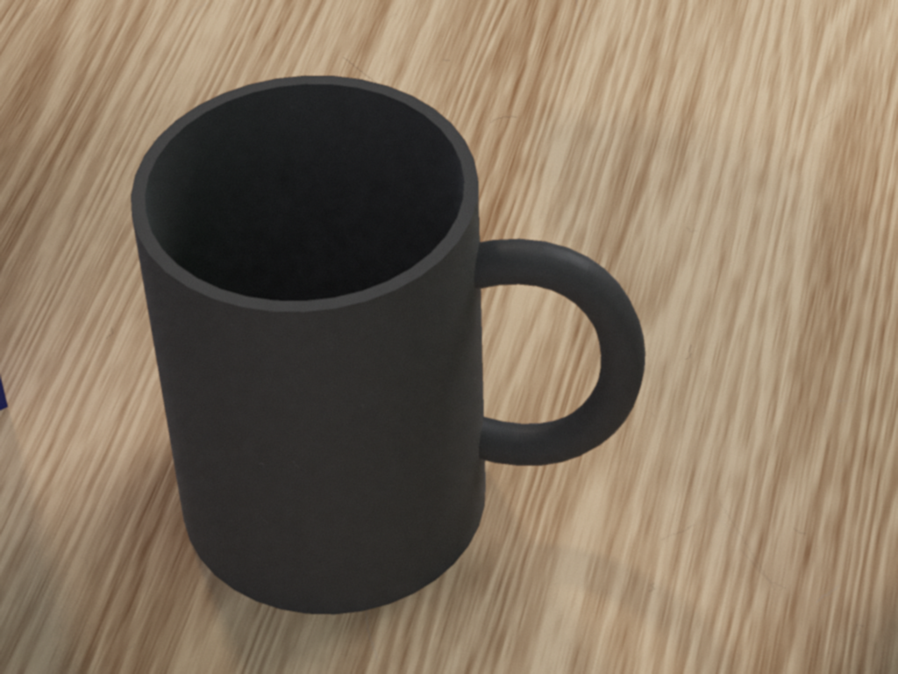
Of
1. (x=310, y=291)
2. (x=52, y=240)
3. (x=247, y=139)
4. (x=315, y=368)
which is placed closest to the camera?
(x=315, y=368)

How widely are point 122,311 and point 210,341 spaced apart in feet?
0.44

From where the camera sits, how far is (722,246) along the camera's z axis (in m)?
0.62

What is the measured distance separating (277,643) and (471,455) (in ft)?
0.20

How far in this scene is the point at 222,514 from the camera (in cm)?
52.8

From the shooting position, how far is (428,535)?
0.54 m

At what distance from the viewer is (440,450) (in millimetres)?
519

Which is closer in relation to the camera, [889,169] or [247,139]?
[247,139]

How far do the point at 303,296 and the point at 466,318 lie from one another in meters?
0.07

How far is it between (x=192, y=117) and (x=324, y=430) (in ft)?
0.25

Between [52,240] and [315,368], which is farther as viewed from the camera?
[52,240]

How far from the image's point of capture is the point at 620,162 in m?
0.65

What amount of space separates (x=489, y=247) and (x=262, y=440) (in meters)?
0.06

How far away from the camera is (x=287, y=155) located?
1.749ft

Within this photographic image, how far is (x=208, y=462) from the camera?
20.36 inches

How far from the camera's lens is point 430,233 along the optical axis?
0.54 m

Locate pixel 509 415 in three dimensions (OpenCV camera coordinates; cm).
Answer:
(1.5, 2.0, 58.3)

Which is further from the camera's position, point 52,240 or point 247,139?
point 52,240

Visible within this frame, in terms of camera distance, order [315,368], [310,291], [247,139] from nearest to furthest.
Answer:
1. [315,368]
2. [247,139]
3. [310,291]

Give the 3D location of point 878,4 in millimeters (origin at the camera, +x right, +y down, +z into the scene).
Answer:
(126, -98, 691)

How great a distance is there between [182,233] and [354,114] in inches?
1.84

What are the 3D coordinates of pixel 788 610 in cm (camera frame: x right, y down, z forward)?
(7.8, 6.3, 54.0)

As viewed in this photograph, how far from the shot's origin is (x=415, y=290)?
1.567 ft
